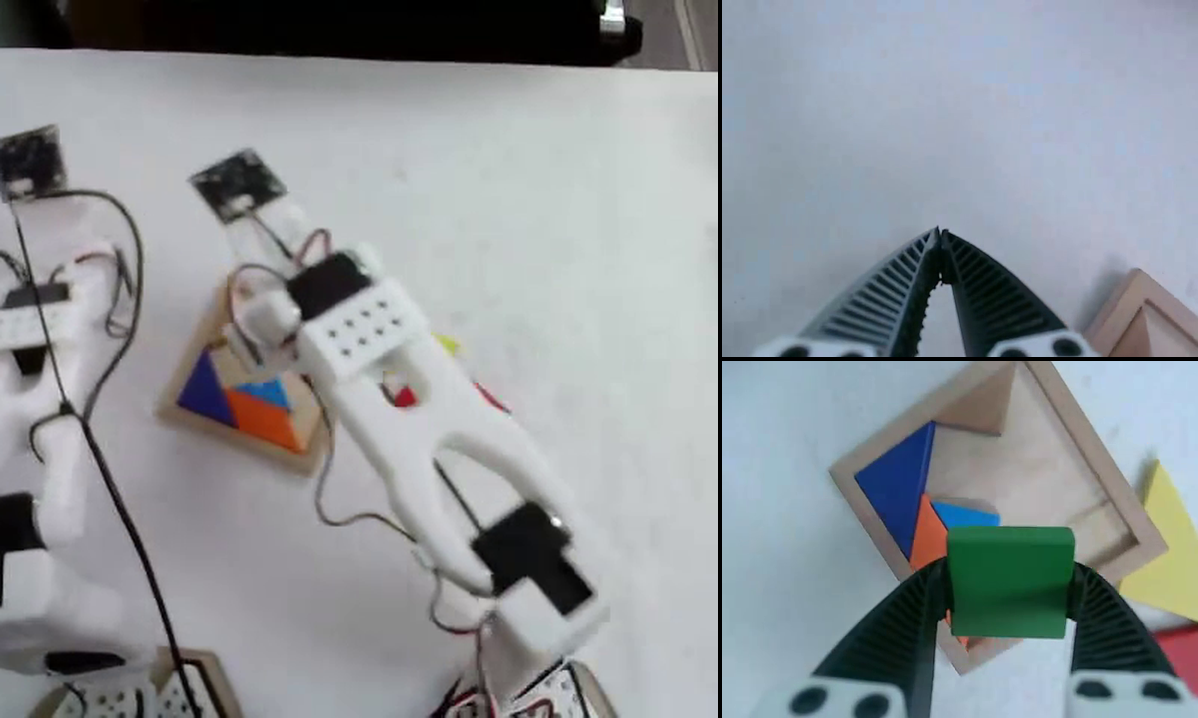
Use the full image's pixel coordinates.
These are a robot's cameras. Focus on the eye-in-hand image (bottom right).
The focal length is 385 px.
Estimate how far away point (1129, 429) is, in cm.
18.8
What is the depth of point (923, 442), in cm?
18.7
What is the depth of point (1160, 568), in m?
0.189
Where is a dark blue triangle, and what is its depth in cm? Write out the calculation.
Location: (898, 491)
Edge pixels: (855, 478), (924, 492)
Span in the image = √((924 − 855)² + (492 − 478)²) = 70 px
Real span ≈ 3.5 cm
Depth = focal length × real span / span in the image = 385 × 3.5 / 70 = 19.2 cm
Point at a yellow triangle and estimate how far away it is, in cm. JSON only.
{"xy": [1177, 564], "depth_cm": 18.8}
